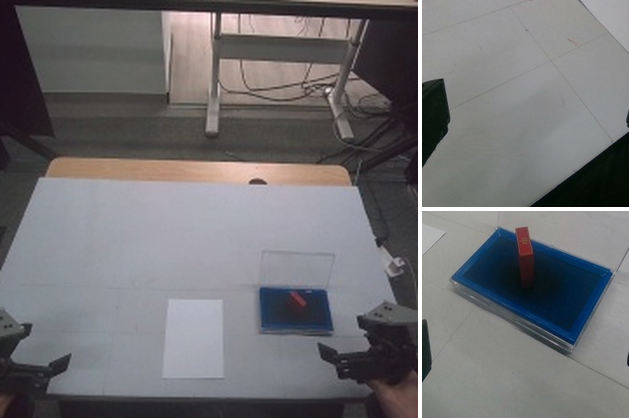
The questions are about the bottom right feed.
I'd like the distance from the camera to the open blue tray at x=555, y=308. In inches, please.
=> About 7.0 inches
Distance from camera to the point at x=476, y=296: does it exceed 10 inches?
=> No
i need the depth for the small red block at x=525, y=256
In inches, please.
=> About 6.0 inches
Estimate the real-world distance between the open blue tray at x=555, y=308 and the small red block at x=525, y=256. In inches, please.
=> About 2.1 inches
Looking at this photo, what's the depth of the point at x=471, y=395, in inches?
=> About 6.3 inches
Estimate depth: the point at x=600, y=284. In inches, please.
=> About 7.4 inches
